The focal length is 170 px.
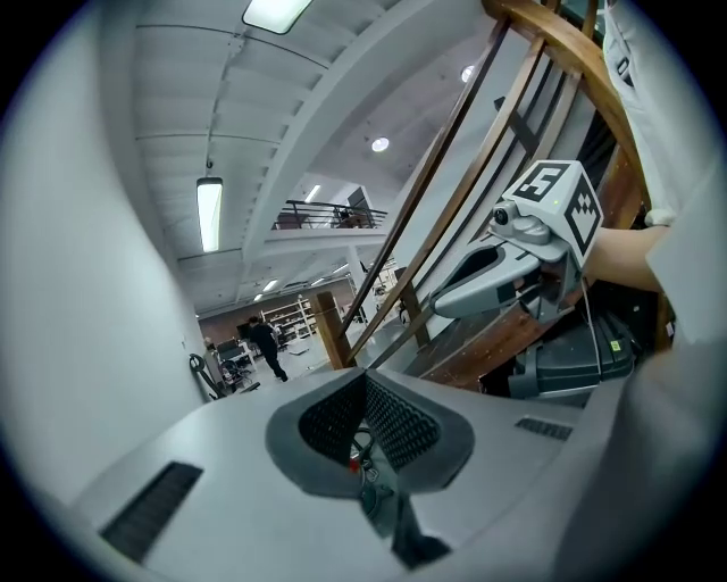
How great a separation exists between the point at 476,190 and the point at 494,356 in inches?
69.40

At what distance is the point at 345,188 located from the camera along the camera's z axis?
5868 mm

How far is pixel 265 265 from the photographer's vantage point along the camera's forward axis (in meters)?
4.19

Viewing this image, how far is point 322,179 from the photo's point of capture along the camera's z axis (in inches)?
193.23

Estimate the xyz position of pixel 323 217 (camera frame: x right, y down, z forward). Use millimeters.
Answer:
(-1116, -1935, 4470)

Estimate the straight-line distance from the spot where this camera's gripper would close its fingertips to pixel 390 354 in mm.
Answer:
1005

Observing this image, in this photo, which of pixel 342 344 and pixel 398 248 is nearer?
pixel 342 344

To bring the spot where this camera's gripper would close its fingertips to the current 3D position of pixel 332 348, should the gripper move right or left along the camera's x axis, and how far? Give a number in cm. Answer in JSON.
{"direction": "left", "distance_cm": 27.1}

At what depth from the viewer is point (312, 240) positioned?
144.38 inches

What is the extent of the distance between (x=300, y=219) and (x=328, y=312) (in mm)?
3382

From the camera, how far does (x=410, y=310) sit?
2.41m

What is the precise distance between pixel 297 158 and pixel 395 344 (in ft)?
5.25

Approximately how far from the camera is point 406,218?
78.1 centimetres

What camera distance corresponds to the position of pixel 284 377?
3.66 metres

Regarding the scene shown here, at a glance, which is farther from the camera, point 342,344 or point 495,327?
point 342,344

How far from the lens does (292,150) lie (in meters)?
1.06

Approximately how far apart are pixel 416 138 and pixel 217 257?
6.79 metres

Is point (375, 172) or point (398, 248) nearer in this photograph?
point (398, 248)

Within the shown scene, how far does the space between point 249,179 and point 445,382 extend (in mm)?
2384

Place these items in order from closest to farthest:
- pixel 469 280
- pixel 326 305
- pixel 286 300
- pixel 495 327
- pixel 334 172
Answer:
pixel 469 280, pixel 495 327, pixel 326 305, pixel 334 172, pixel 286 300

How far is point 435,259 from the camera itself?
2.10 meters

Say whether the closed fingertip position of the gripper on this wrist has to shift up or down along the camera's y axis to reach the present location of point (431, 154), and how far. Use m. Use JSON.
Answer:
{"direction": "up", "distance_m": 0.638}

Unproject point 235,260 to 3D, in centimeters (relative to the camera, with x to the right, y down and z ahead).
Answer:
(-226.8, -47.6, 261.4)

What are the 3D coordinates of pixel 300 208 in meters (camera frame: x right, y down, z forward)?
(-1.595, -2.002, 3.966)

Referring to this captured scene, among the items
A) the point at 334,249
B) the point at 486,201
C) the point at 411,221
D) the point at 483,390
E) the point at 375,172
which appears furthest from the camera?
the point at 375,172

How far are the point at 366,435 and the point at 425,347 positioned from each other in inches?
54.89

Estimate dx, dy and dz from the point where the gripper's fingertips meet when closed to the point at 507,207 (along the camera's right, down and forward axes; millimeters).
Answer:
(136, -134, 23)
